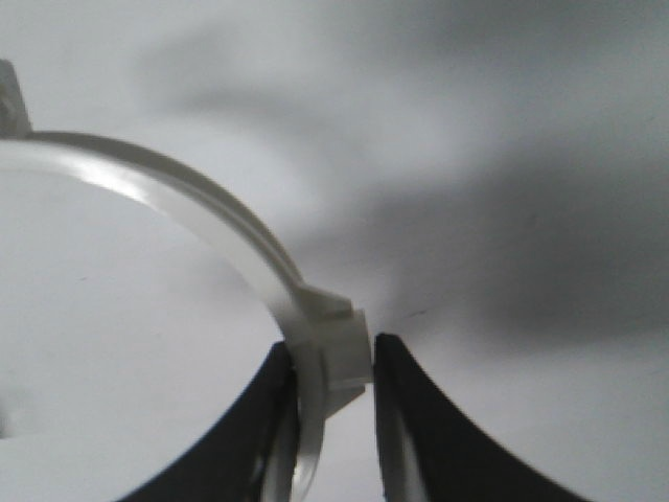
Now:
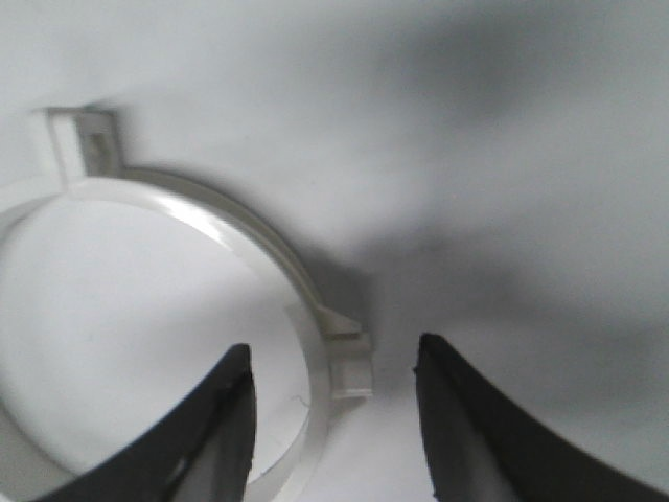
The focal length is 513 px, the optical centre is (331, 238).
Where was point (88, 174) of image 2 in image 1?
out of view
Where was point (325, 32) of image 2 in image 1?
[22, 22]
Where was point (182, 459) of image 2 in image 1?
on the gripper
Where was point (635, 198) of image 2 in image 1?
[282, 162]
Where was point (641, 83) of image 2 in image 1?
[270, 67]
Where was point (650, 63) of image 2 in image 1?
[274, 50]
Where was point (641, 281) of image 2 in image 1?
[298, 230]
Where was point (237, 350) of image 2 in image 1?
on the gripper
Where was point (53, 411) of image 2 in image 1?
out of view
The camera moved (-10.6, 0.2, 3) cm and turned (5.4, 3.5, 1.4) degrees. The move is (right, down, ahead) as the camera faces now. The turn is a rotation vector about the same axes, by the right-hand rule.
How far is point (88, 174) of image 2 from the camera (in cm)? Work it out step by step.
Same point in image 1: out of view, so can't triangulate
Depth by eye ≈ 12.5 cm
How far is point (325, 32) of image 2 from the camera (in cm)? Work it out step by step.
Same point in image 1: (22, 22)
Lens distortion: small
Corrected for the turn = (22, 22) rotated by (-5.4, -3.5, -1.4) degrees = (-15, 78)
Disparity in x = -15 − 325 = -340 px
Pixels from centre = -15 − 331 = -346 px
Depth = (focal length × move right − pixels from centre × move ahead) / disparity = (513 × (-10.6) − (-346) × 3) / (-340) = (-5437.8 − (-1038)) / (-340) = -4399.8 / (-340) = 12.9 cm
